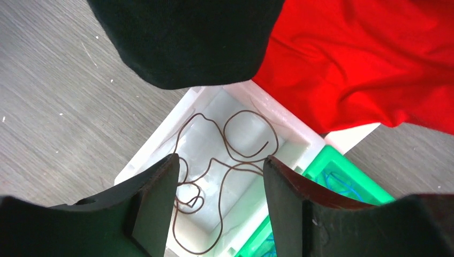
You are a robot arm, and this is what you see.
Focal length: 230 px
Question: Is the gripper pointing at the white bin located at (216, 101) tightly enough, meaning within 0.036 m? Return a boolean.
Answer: false

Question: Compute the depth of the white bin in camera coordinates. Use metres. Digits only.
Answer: 0.272

